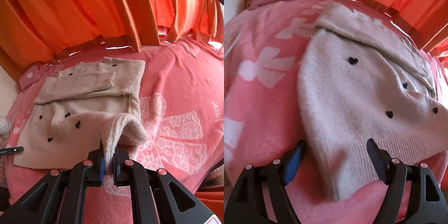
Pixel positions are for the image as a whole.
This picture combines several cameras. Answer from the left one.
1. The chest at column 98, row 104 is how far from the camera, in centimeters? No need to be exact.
25
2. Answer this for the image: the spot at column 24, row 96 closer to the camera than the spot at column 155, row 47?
no
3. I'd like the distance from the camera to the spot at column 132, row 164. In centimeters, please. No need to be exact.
7
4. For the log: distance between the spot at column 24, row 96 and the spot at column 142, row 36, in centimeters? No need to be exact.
79
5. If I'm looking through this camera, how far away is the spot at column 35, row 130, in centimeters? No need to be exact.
25
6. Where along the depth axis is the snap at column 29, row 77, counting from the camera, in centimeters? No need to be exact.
56
